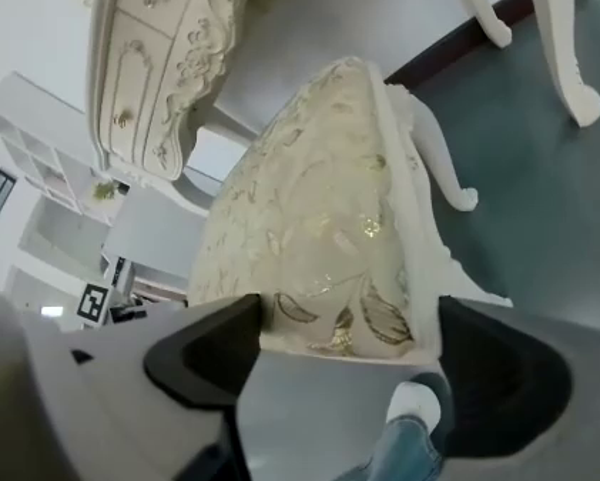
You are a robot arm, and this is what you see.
Operator: Give me the difference in range between the spot at pixel (195, 153) and the spot at pixel (274, 97), the first being farther. Answer in centimetres. Format: JSON
Robot: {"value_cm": 38.0}
Operator: Distance of the spot at pixel (503, 180) from the lens in centimetres? Format: JSON
Robot: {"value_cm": 33.8}
Operator: What is the direct line distance between the spot at pixel (240, 134) and the spot at pixel (518, 36) in centimetres? Format: JSON
Robot: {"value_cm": 104.3}
